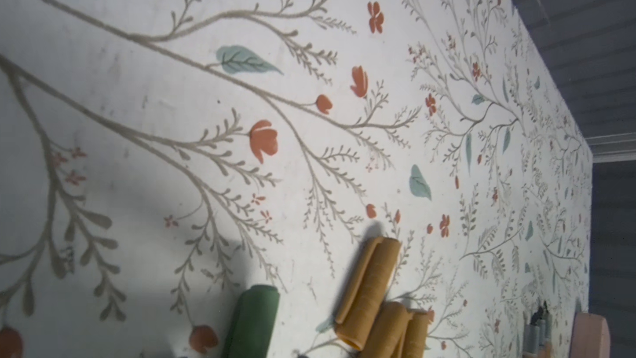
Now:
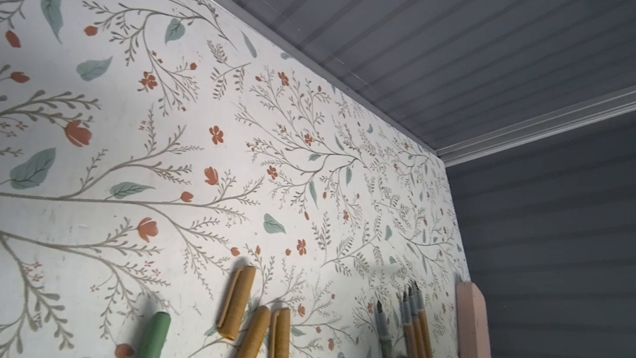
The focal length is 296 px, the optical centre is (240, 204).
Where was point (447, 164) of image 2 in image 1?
[595, 158]
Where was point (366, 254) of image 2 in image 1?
[505, 254]
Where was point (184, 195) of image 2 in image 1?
[321, 101]
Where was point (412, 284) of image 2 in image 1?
[542, 304]
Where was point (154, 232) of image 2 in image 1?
[271, 149]
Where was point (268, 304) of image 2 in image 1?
[398, 299]
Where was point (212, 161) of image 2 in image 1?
[363, 58]
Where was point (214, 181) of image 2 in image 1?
[362, 91]
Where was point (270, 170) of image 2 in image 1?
[429, 100]
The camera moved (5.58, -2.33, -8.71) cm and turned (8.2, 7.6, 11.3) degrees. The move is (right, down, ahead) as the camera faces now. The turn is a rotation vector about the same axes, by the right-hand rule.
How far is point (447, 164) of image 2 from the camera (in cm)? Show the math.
Same point in image 1: (595, 158)
Lens distortion: small
With the camera's turn undone = (595, 158) rotated by (-8.2, -7.6, -11.3) degrees = (496, 149)
Shift in x = 496 - 447 = 49 px
Pixels from centre = 496 - 240 = 256 px
Depth = (focal length * move right - pixels from centre * move ahead) / shift = (296 * 5.58 - 256 * (-8.71)) / 49 = (1651.68 - (-2229.76)) / 49 = 3881.44 / 49 = 79.2 cm
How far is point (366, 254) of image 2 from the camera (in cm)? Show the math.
Same point in image 1: (505, 254)
Lens distortion: small
With the camera's turn undone = (505, 254) rotated by (-8.2, -7.6, -11.3) degrees = (454, 245)
Shift in x = 454 - 366 = 88 px
Pixels from centre = 454 - 240 = 214 px
Depth = (focal length * move right - pixels from centre * move ahead) / shift = (296 * 5.58 - 214 * (-8.71)) / 88 = (1651.68 - (-1863.94)) / 88 = 3515.62 / 88 = 40.0 cm
